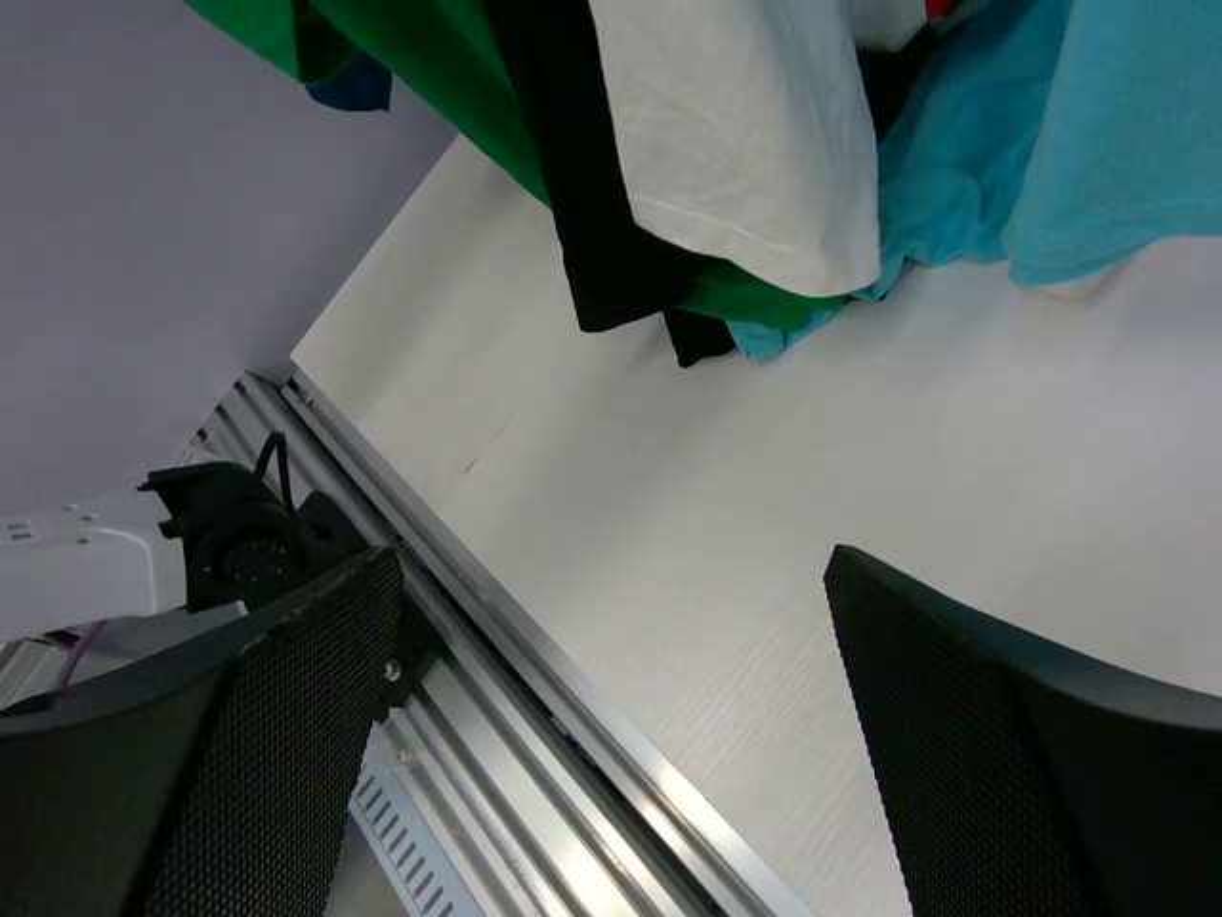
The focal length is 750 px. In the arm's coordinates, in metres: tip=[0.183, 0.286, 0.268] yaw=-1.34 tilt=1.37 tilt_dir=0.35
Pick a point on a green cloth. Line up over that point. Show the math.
Green cloth: pixel (440, 46)
Spot straight below the gripper: (881, 721)
Gap right in the picture: about -0.101 m
Gap up in the picture: about 0.266 m
Picture right, in the arm's axes = (cos(yaw), sin(yaw)) = (cos(-1.34), sin(-1.34)) = (0.229, -0.973)
Picture up, in the arm's axes = (-sin(yaw), cos(yaw)) = (0.973, 0.229)
Move = gap right * picture right + gap up * picture up = -0.101 * (0.229, -0.973) + 0.266 * (0.973, 0.229) = (0.236, 0.159) m
Target = tip + move = (0.183, 0.286) + (0.236, 0.159) = (0.419, 0.445) m
Length of the move = sqrt(0.236^2 + 0.159^2) = 0.285 m
Lined up to begin with (within 0.02 m)? 0.285 >= 0.02, so no
